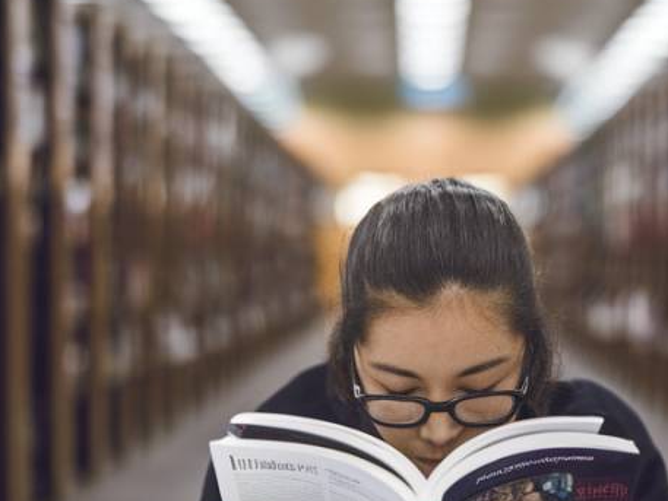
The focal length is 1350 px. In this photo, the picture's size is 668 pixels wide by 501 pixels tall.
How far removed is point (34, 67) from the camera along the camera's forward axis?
6372 mm

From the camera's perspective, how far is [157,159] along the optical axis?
903 centimetres

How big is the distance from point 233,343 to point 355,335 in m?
10.5

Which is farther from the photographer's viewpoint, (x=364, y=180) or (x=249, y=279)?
(x=364, y=180)

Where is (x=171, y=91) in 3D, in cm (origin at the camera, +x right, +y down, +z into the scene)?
(-113, -111, 953)

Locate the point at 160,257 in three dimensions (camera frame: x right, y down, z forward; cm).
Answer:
(-114, 5, 895)

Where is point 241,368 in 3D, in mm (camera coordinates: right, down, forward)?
(-857, 1110, 12657)

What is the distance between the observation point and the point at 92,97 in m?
7.20

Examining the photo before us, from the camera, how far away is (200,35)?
12.4 metres

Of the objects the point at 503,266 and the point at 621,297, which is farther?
the point at 621,297

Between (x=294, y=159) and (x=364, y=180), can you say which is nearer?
(x=294, y=159)

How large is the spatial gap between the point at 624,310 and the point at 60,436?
6.23 m

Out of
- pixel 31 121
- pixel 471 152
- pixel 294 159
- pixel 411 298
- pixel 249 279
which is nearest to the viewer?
pixel 411 298

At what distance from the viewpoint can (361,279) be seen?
1.73 metres

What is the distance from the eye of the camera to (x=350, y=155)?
850 inches

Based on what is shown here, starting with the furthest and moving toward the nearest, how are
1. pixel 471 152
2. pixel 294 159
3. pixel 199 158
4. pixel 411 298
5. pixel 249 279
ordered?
1. pixel 471 152
2. pixel 294 159
3. pixel 249 279
4. pixel 199 158
5. pixel 411 298

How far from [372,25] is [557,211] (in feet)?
15.8

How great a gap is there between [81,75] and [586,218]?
7.61 m

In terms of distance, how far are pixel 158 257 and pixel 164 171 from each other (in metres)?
0.69

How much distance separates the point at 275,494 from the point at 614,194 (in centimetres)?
1086

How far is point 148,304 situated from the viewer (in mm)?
8545

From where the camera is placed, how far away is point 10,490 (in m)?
5.52

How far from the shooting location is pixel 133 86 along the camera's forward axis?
27.6ft
